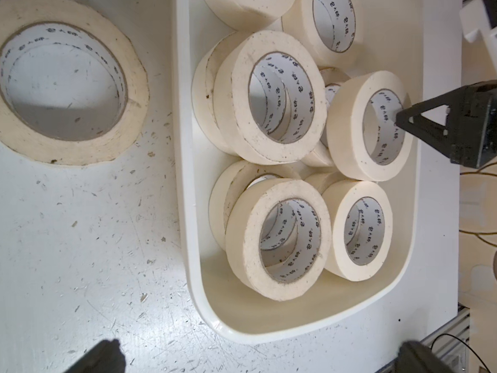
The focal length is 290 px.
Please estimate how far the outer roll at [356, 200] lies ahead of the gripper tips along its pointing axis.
Approximately 236mm.
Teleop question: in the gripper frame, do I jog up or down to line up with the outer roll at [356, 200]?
In the end effector's frame, pointing straight at the outer roll at [356, 200] requires the gripper to move down.
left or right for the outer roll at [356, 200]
Hmm, right.
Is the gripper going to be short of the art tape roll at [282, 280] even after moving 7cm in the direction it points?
Yes.
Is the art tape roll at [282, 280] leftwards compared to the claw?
No.
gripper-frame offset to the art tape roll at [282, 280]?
Go 22mm to the right, 111mm down and 153mm forward.
